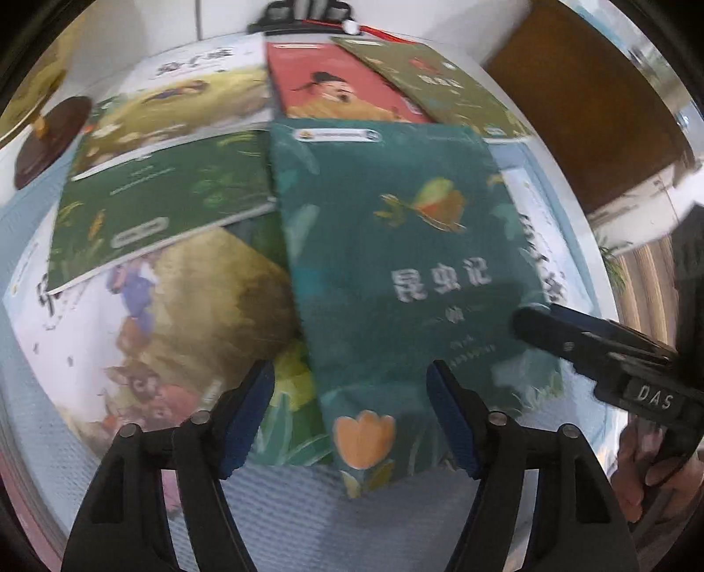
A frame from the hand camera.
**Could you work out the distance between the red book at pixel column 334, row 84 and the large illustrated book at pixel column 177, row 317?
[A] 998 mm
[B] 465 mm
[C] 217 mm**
[C]

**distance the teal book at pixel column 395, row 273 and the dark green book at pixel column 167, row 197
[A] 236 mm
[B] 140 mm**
[B]

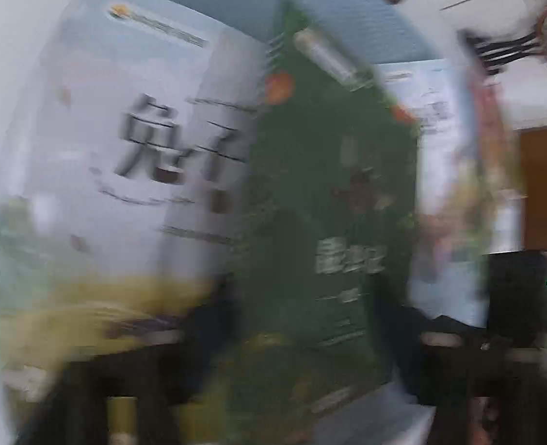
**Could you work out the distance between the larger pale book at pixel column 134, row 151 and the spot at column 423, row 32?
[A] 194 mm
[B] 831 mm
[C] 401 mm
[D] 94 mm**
[C]

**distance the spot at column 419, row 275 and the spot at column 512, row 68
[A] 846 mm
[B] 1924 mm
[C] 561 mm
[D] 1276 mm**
[C]

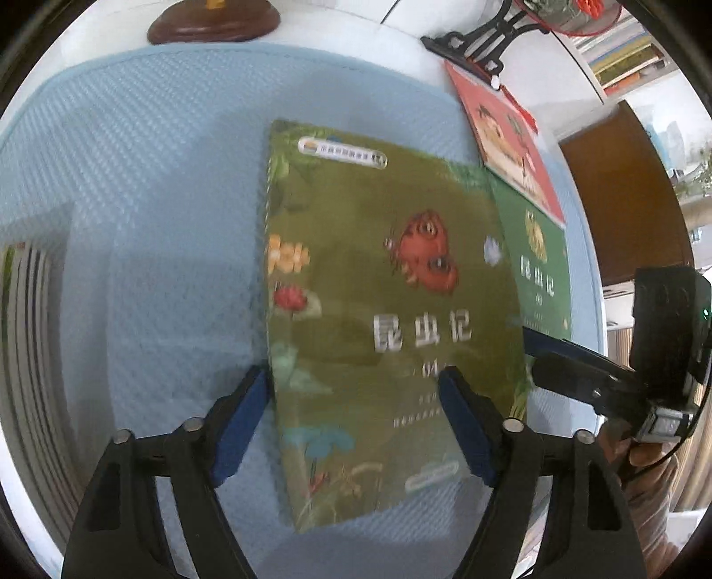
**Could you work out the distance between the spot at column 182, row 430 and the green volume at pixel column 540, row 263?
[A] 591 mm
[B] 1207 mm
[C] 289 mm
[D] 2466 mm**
[C]

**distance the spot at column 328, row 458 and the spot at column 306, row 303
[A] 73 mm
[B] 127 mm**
[A]

